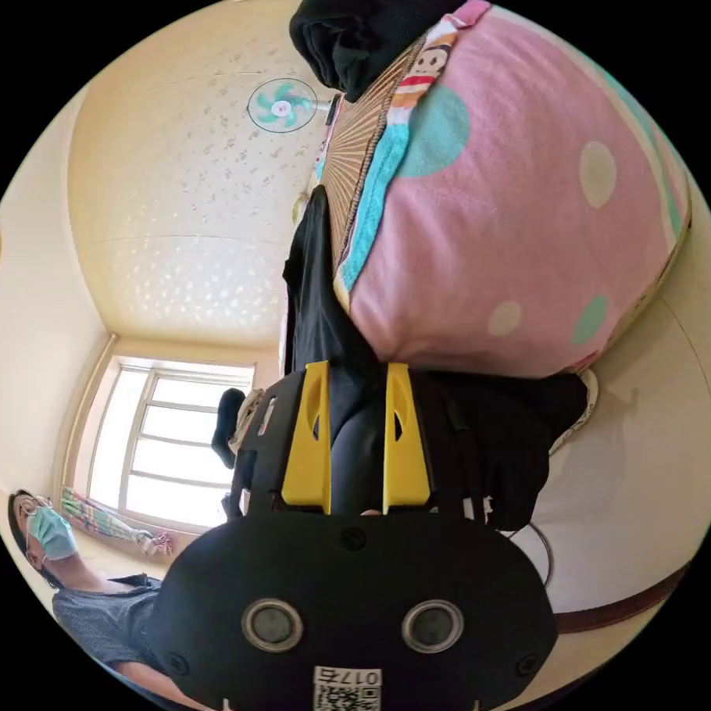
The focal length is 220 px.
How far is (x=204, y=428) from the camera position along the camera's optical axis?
6.107 feet

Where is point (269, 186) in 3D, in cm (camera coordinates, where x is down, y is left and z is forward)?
(-117.8, 59.0, 120.6)

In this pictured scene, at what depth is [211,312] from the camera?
1.950m

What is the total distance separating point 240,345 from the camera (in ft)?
7.715

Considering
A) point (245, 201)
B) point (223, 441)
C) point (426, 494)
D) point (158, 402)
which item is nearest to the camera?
point (426, 494)

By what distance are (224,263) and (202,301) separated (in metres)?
0.505

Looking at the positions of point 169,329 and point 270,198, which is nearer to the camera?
point 270,198

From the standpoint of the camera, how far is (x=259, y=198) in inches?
49.60

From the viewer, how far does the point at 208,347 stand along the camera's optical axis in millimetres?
2216

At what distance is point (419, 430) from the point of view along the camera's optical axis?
78mm

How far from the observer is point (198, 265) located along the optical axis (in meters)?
1.541

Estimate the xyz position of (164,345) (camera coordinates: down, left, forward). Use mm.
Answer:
(-157, 2267, 2037)

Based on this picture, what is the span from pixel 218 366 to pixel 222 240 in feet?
4.430

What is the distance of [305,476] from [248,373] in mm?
2527

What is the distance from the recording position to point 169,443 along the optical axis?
1640 mm

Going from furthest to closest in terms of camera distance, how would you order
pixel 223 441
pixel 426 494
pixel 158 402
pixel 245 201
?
pixel 158 402, pixel 245 201, pixel 223 441, pixel 426 494

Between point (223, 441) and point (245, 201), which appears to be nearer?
point (223, 441)

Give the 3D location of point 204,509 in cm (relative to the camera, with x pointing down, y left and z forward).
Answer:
(138.8, 140.3, 142.1)

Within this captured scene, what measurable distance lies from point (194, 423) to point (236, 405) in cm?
151.2

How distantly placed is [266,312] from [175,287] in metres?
0.961

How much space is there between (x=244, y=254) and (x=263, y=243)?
19.2cm

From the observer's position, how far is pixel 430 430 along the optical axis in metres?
0.077

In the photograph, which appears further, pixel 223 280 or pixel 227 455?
pixel 223 280
